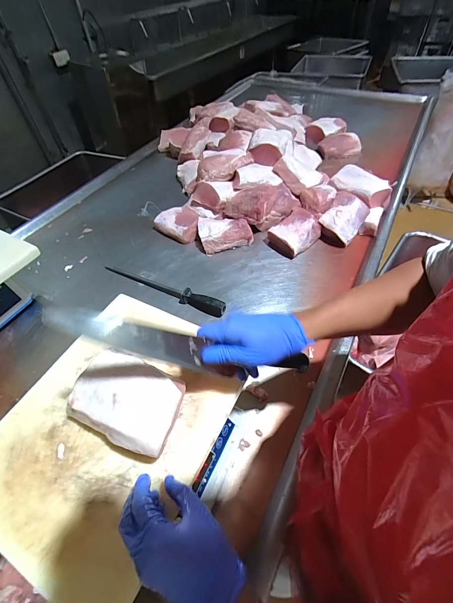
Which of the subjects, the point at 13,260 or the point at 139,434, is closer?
the point at 139,434

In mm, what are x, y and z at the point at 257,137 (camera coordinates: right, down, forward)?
(108, -571, 1011)

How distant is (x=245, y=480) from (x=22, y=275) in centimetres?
88.2

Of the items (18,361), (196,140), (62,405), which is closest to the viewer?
(62,405)

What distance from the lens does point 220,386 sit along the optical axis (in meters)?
0.46

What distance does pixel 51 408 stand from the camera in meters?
0.46

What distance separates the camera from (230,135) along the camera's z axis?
45.20 inches

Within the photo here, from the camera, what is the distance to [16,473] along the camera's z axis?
40.2 centimetres

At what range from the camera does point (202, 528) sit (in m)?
0.30

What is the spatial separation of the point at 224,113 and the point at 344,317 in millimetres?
1325

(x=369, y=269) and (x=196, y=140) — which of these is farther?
(x=196, y=140)

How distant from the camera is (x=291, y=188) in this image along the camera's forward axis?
3.209 ft

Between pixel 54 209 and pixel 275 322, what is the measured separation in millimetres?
1127

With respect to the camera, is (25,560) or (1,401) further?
(1,401)

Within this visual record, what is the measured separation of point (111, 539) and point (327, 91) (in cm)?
258.2

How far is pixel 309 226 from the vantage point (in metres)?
0.88

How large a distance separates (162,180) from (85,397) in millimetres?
1064

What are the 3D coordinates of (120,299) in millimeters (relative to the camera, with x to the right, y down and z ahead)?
(-211, -4, 578)

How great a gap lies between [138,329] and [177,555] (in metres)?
0.23

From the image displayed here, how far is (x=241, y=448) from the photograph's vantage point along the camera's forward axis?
560mm

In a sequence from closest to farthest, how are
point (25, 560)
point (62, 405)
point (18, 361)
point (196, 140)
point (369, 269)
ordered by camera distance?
point (25, 560) < point (62, 405) < point (18, 361) < point (369, 269) < point (196, 140)

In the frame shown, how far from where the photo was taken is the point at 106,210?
115.5cm

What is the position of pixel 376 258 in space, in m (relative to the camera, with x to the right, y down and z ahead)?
(0.428, -0.122, 0.826)
